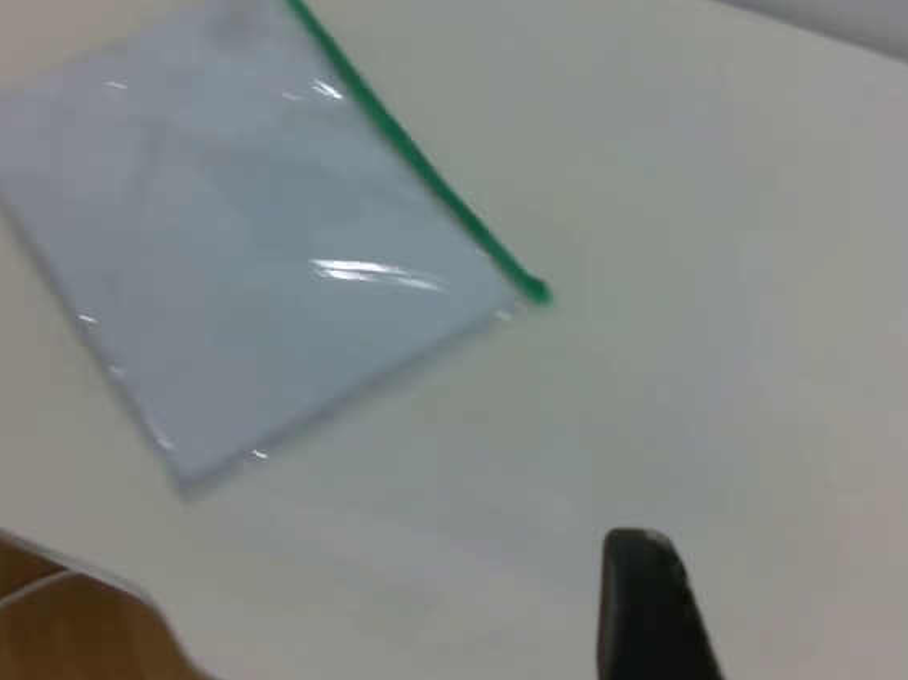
Q: What's the range from the camera to the bag in cm?
A: 54.9 centimetres
Q: Planning a pinch grasp: is the bag narrower than the 30 centimetres finger gap? Reply YES or NO.
A: YES
